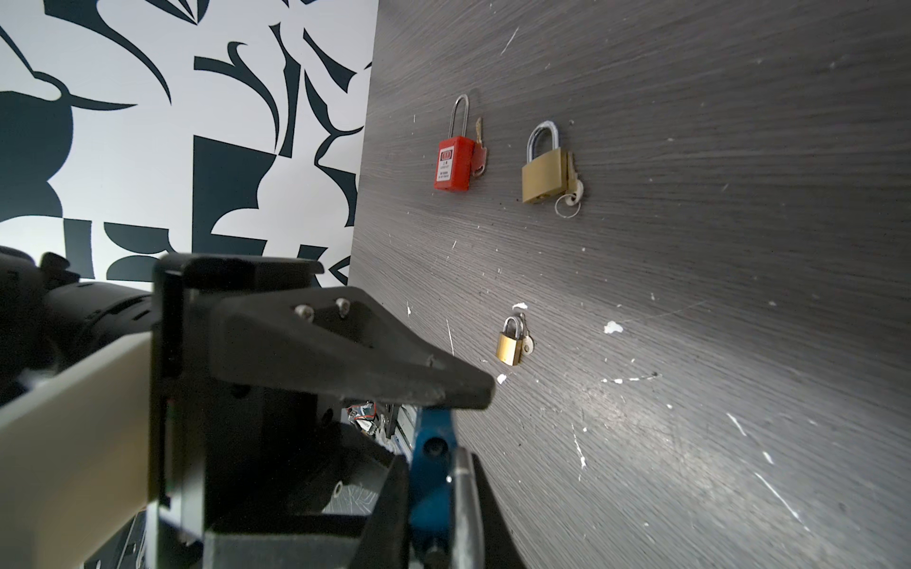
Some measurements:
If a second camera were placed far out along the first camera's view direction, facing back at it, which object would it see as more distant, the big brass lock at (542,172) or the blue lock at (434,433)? The blue lock.
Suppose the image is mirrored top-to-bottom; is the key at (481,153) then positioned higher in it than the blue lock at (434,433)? No.
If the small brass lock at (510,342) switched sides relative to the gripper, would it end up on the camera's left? Yes.
